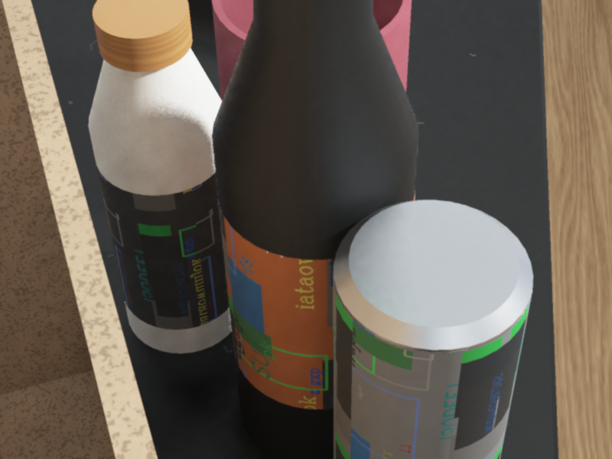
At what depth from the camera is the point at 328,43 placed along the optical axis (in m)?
0.295

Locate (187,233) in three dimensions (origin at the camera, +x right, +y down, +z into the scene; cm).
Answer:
(-4.2, 0.1, 40.7)

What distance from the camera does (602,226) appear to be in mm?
1711

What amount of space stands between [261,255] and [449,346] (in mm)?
72

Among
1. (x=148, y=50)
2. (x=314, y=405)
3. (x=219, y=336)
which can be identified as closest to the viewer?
(x=148, y=50)

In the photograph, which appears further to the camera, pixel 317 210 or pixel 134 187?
pixel 134 187

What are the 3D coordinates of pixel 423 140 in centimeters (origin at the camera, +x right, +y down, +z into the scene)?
(5.4, -4.1, 53.6)

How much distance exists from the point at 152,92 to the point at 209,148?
3.0 cm

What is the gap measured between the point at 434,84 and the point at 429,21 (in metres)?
0.050

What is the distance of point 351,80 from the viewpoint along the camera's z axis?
11.93 inches

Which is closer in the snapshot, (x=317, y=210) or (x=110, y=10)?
(x=317, y=210)

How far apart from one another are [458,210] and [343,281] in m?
0.040

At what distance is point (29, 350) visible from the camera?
42.7 cm

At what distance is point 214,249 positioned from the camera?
42.1 centimetres

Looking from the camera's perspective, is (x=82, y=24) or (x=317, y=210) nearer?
(x=317, y=210)

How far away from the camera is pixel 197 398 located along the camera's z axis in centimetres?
44.0

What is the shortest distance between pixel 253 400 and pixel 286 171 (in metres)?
0.117

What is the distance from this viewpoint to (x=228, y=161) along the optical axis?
324mm

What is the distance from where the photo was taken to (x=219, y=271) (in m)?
0.431

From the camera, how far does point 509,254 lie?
308mm

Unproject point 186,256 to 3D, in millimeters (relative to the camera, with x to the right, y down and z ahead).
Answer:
(-43, 10, 415)

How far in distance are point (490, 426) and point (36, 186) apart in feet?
0.529

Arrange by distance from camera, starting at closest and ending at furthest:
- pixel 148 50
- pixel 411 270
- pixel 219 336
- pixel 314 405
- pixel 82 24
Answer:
pixel 411 270 → pixel 148 50 → pixel 314 405 → pixel 219 336 → pixel 82 24
